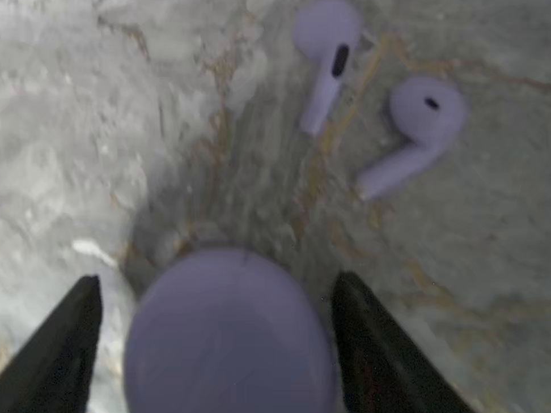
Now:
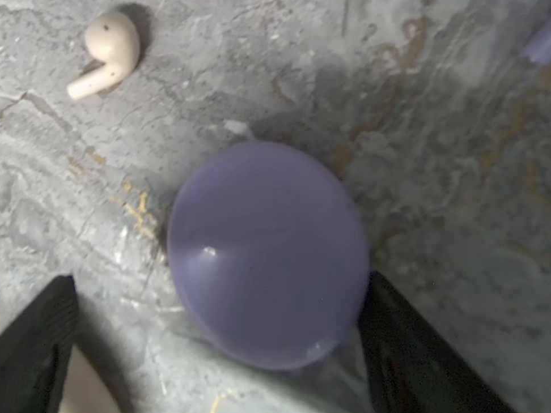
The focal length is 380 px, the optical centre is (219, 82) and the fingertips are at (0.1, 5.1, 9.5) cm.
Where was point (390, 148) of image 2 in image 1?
[221, 233]
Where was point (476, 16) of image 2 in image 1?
[263, 99]
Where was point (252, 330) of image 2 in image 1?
out of view
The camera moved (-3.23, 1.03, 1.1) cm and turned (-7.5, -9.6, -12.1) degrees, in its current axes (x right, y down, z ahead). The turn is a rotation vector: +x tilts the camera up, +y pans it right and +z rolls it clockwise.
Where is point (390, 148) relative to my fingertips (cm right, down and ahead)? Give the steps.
Match in image 1: (221, 233)
Lens distortion: small
Without the rotation = (221, 233) rotated by (7.5, 9.6, 12.1) degrees = (258, 183)
Shift in x = 258 − 390 = -132 px
Pixels from centre = 258 − 219 = 39 px
Depth = (focal length × move right − pixels from centre × move ahead) / shift = (380 × (-3.23) − 39 × 1.1) / (-132) = (-1227.4 − 42.9) / (-132) = -1270.3 / (-132) = 9.6 cm
Right of the camera = (x − centre x) × depth / focal length = (390 − 219) × 9.6 / 380 = 4.3 cm
Down from the camera = (y − centre y) × depth / focal length = (148 − 82) × 9.6 / 380 = 1.7 cm
From the fingertips = (right, down, depth) − fingertips = (4.3, 1.7, 9.6) − (0.1, 5.1, 9.5) = (4.2, -3.4, 0.1) cm
Between the fingers? no
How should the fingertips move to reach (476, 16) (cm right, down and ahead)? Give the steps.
Match in image 1: (263, 99)
Lens distortion: small
Without the rotation = (263, 99) rotated by (7.5, 9.6, 12.1) degrees = (330, 65)
Shift in x = 330 − 476 = -146 px
Pixels from centre = 330 − 219 = 111 px
Depth = (focal length × move right − pixels from centre × move ahead) / shift = (380 × (-3.23) − 111 × 1.1) / (-146) = (-1227.4 − 122.1) / (-146) = -1349.5 / (-146) = 9.2 cm
Right of the camera = (x − centre x) × depth / focal length = (476 − 219) × 9.2 / 380 = 6.2 cm
Down from the camera = (y − centre y) × depth / focal length = (16 − 82) × 9.2 / 380 = -1.6 cm
From the fingertips = (right, down, depth) − fingertips = (6.2, -1.6, 9.2) − (0.1, 5.1, 9.5) = (6.1, -6.7, -0.3) cm
Between the fingers? no
